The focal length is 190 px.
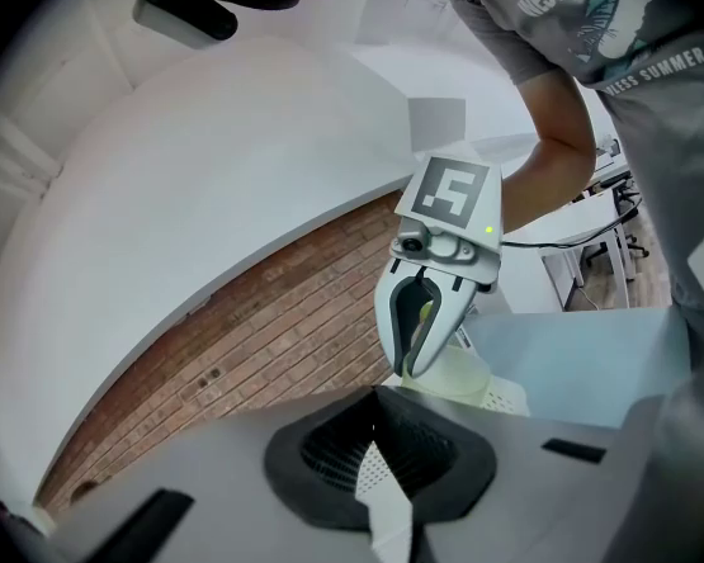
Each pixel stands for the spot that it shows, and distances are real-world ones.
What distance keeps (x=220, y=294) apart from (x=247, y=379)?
1.083 feet

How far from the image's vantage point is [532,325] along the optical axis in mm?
440

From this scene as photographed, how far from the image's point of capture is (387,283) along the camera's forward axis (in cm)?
19.4

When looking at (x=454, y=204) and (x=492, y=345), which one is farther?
(x=492, y=345)

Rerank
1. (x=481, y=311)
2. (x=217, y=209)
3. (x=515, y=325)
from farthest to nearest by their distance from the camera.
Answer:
(x=481, y=311) → (x=217, y=209) → (x=515, y=325)

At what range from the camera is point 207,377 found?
59.4 centimetres

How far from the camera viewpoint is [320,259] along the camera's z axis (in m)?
0.75

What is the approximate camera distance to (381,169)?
0.71 m

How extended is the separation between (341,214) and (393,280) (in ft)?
2.22

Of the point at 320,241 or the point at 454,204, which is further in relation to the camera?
the point at 320,241

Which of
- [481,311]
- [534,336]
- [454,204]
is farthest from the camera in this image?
[481,311]

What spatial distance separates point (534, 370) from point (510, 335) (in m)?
0.17

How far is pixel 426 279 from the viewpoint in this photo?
171 mm

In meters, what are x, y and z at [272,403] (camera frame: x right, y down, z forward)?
(-0.311, 0.451, 0.619)

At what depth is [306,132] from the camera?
0.68 m

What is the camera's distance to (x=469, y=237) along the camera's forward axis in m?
0.13

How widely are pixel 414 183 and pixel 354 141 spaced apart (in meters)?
0.75

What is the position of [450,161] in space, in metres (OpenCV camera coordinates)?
(0.079, -0.101, 0.133)

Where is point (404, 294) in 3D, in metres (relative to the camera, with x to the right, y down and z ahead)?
(0.054, 0.014, 0.193)

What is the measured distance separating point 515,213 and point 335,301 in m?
0.63

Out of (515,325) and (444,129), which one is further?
(444,129)

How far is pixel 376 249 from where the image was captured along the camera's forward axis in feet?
2.63

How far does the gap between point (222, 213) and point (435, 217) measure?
673 millimetres
